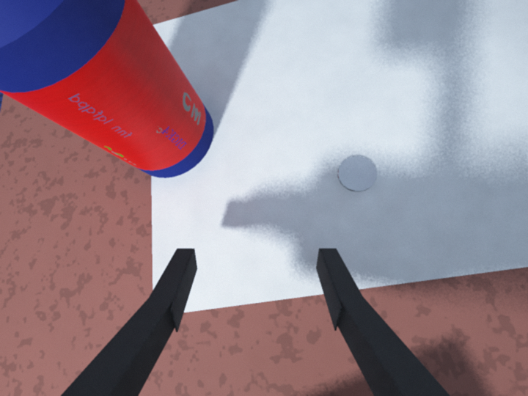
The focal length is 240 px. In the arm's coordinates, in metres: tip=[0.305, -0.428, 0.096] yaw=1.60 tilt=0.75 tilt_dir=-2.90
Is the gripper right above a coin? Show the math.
Coin: at (357, 174)
Going straight down, the gripper lands at: (265, 259)
Gap right in the image ~ 0.057 m
Gap up in the image ~ 0.049 m
Image right, in the arm's axes = (cos(yaw), sin(yaw)) = (cos(1.60), sin(1.60)) = (-0.029, 1.000)
Image up, in the arm's axes = (-sin(yaw), cos(yaw)) = (-1.000, -0.029)
Move = gap right * image right + gap up * image up = 0.057 * (-0.029, 1.000) + 0.049 * (-1.000, -0.029) = (-0.051, 0.056) m
New position = tip + move = (0.305, -0.428) + (-0.051, 0.056) = (0.254, -0.372) m
Distance to move = sqrt((-0.051)**2 + 0.056**2) = 0.076 m
Lined up (within 0.02 m)? 0.076 >= 0.02, so no
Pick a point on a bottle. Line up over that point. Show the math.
Bottle: at (104, 80)
Going straight down, the gripper lands at: (265, 259)
Gap right in the image ~ -0.047 m
Gap up in the image ~ 0.064 m
Image right, in the arm's axes = (cos(yaw), sin(yaw)) = (cos(1.60), sin(1.60)) = (-0.029, 1.000)
Image up, in the arm's axes = (-sin(yaw), cos(yaw)) = (-1.000, -0.029)
Move = gap right * image right + gap up * image up = -0.047 * (-0.029, 1.000) + 0.064 * (-1.000, -0.029) = (-0.063, -0.049) m
New position = tip + move = (0.305, -0.428) + (-0.063, -0.049) = (0.242, -0.477) m
Distance to move = sqrt((-0.063)**2 + (-0.049)**2) = 0.080 m
Already lined up (within 0.02 m)? 0.080 >= 0.02, so no
